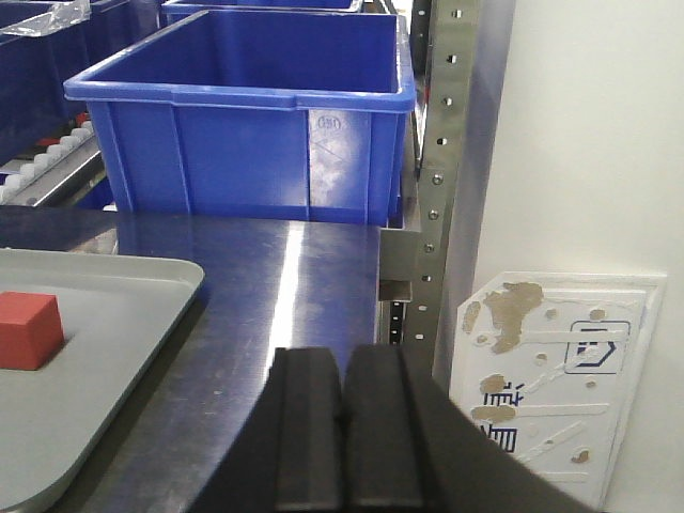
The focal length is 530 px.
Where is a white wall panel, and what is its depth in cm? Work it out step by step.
Location: (556, 373)
Opposite edges: (454, 342), (635, 393)
Span in pixels = √((635 − 454)² + (393 − 342)²) = 188 px
Actual span ≈ 31.3 cm
Distance from the camera = focal length × actual span ÷ span in pixels = 530 × 31.3 ÷ 188 = 88.2 cm
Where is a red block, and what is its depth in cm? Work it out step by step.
Location: (27, 329)
Opposite edges: (32, 293), (32, 370)
Span in pixels = 370 − 293 = 77 px
Actual span ≈ 4.8 cm
Distance from the camera = focal length × actual span ÷ span in pixels = 530 × 4.8 ÷ 77 = 33.0 cm
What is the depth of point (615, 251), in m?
0.776
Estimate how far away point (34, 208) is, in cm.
56.9
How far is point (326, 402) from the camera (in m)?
0.093
